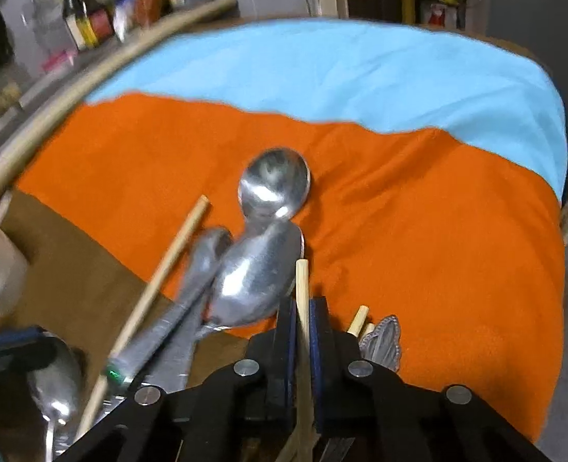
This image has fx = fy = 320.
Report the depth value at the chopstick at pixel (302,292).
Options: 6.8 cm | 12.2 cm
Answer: 12.2 cm
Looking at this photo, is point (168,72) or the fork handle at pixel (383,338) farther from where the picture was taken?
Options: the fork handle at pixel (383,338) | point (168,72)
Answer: point (168,72)
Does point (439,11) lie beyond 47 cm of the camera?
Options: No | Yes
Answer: Yes
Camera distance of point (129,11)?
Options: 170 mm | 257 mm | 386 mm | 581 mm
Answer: 581 mm
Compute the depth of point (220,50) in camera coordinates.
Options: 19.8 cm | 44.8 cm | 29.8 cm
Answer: 29.8 cm
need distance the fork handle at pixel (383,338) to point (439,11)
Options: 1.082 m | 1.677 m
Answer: 1.677 m
